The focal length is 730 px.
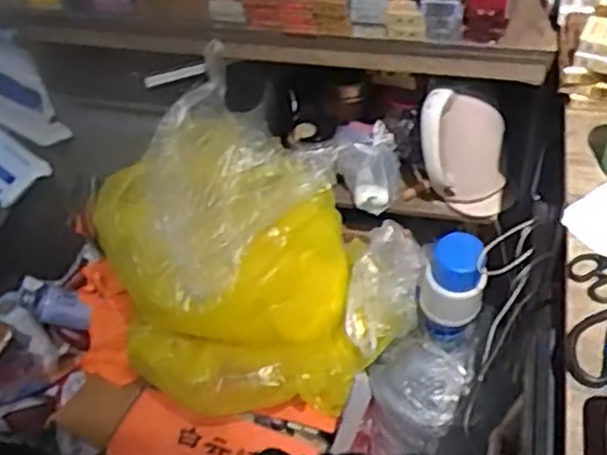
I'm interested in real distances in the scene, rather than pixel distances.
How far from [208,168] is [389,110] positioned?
0.41 m

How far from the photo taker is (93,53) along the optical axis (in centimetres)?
138.5

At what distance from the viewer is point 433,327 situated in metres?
1.24

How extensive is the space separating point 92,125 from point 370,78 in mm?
560

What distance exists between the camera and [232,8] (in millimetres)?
1201

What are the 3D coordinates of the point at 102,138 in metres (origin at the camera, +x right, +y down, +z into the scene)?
(-0.400, -0.177, 1.491)

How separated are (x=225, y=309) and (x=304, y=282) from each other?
13.9 cm

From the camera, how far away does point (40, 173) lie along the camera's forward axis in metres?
1.39

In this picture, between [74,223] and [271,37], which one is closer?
[271,37]

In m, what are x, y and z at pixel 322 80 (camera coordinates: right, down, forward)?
(0.035, -0.278, 1.392)

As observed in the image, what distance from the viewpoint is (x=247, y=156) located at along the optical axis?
3.841 feet

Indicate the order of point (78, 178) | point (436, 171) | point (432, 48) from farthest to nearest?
1. point (78, 178)
2. point (436, 171)
3. point (432, 48)

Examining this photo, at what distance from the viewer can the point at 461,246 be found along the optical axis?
43.00 inches

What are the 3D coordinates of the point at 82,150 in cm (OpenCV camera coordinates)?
(-44.7, -15.7, 151.9)

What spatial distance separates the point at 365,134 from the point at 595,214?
598mm

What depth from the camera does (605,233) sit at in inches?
34.00

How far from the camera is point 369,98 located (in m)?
1.43

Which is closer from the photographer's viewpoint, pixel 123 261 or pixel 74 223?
pixel 123 261

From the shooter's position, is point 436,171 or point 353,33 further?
point 436,171

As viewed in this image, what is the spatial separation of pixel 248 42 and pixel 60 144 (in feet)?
1.62

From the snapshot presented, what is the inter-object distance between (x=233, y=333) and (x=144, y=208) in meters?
0.26

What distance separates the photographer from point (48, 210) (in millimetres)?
1588

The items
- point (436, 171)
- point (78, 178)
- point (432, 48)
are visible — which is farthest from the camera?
point (78, 178)
